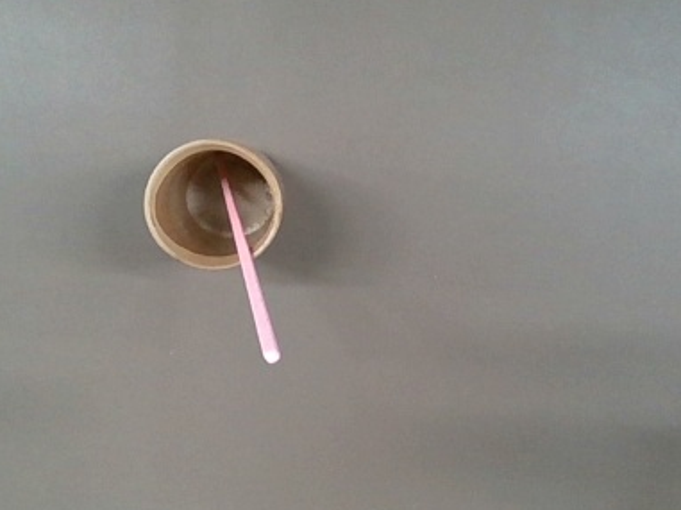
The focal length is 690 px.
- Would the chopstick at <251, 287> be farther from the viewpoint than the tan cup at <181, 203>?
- Nope
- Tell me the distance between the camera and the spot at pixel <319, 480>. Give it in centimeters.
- 57.4 cm from the camera.
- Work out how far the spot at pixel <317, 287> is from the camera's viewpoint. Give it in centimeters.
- The camera is 55.2 cm from the spot at pixel <317, 287>.
